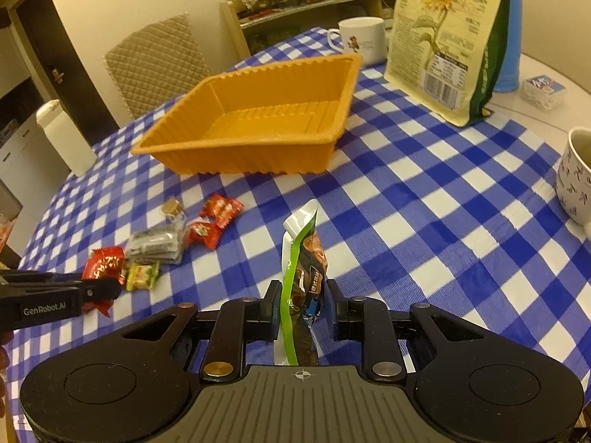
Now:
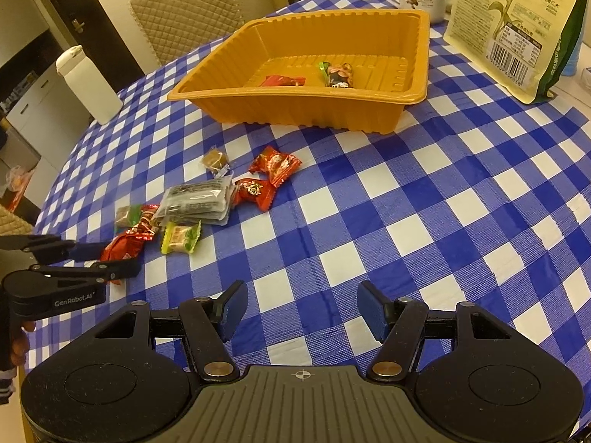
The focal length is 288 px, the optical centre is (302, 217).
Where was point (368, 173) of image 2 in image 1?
[301, 210]
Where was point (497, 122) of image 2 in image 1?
[428, 148]
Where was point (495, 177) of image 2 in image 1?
[423, 199]
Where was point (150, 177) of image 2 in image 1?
[118, 225]
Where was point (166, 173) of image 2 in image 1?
[132, 221]
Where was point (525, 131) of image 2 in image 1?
[457, 152]
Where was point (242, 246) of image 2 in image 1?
[193, 281]
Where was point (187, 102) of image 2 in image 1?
[151, 157]
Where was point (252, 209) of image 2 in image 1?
[202, 249]
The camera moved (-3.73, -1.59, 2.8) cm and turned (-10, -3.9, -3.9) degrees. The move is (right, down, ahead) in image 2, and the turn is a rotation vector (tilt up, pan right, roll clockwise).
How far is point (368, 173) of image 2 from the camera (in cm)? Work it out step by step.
Same point in image 1: (301, 210)
Lens distortion: small
Without the rotation = (301, 210) rotated by (10, 3.9, 3.9) degrees = (323, 160)
Shift in x = 323 - 368 = -45 px
Pixels from centre = 323 - 302 = 21 px
Depth = (focal length * move right - pixels from centre * move ahead) / shift = (288 * (-3.73) - 21 * 2.8) / (-45) = (-1074.24 - 58.8) / (-45) = -1133.04 / (-45) = 25.2 cm
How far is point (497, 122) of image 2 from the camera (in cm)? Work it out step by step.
Same point in image 1: (428, 148)
Lens distortion: too large to triangulate
Estimated depth: about 23.6 cm
